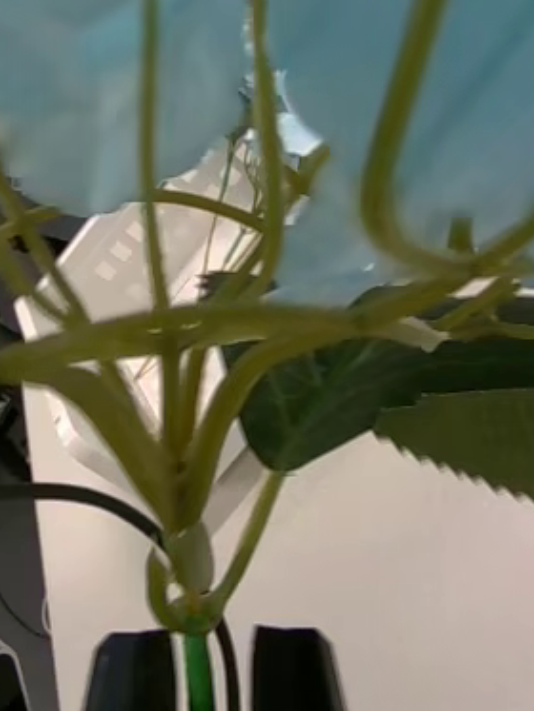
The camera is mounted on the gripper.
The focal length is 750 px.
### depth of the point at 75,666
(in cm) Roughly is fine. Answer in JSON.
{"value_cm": 60}

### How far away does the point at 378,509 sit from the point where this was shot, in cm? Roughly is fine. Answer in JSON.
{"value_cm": 49}

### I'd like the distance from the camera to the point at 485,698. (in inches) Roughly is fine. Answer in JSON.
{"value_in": 16}

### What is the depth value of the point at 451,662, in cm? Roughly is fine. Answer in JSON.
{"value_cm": 41}

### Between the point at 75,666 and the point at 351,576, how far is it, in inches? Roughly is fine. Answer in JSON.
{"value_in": 10}

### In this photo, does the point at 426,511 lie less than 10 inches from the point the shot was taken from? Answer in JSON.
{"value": false}

